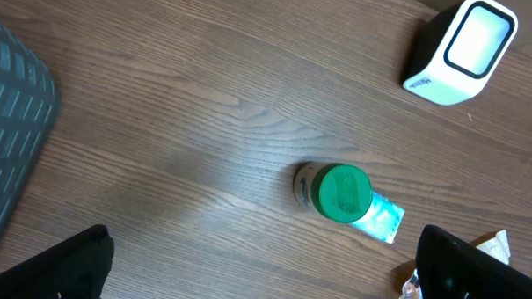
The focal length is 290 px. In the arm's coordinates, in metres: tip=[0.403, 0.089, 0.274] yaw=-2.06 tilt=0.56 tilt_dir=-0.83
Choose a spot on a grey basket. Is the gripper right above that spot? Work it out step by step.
Grey basket: pixel (13, 91)
Where the gripper would land: (206, 182)
Gap right in the image ≈ -0.158 m
Gap up in the image ≈ 0.080 m
Image right, in the arm's axes = (cos(yaw), sin(yaw)) = (cos(-2.06), sin(-2.06)) = (-0.470, -0.883)
Image up, in the arm's axes = (-sin(yaw), cos(yaw)) = (0.883, -0.470)
Move = gap right × image right + gap up × image up = -0.158 × (-0.470, -0.883) + 0.080 × (0.883, -0.470) = (0.145, 0.102) m
Target = tip + move = (0.403, 0.089) + (0.145, 0.102) = (0.548, 0.191) m
Distance to move = √(0.145² + 0.102²) = 0.177 m
Lined up (within 0.02 m)? 0.177 ≥ 0.02, so no
